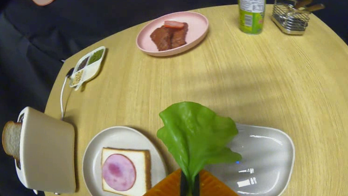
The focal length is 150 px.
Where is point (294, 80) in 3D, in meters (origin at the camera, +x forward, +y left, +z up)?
(0.228, -0.230, 0.045)

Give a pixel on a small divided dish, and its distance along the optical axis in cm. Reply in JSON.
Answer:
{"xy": [88, 67], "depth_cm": 45.9}

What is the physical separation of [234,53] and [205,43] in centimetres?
8.1

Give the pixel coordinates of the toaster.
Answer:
(49, 151)

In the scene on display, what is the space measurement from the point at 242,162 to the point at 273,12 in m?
0.44

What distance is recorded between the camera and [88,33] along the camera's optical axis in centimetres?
69.1

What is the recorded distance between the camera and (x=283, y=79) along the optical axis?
0.24m

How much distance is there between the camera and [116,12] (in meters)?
0.55

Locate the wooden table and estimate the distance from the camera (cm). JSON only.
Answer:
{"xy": [307, 89], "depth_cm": 21.0}

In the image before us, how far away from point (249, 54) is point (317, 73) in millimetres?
163

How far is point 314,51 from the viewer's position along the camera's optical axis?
230mm

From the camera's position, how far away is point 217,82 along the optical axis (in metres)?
0.28

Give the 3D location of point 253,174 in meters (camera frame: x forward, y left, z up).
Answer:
(0.180, -0.117, -0.132)

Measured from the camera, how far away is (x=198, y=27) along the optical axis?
0.38m

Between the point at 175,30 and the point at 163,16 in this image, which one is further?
the point at 163,16

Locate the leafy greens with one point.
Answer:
(195, 138)

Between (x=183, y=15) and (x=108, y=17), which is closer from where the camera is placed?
(x=183, y=15)

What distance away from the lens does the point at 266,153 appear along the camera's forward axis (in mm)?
187

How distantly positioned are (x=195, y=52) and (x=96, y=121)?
30.8cm

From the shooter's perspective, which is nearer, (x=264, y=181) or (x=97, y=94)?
(x=264, y=181)

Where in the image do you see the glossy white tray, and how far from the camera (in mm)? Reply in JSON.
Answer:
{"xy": [266, 163], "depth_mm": 181}

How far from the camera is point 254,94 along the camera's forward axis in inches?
9.77

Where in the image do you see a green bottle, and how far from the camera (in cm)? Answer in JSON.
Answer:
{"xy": [251, 4], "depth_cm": 22.5}
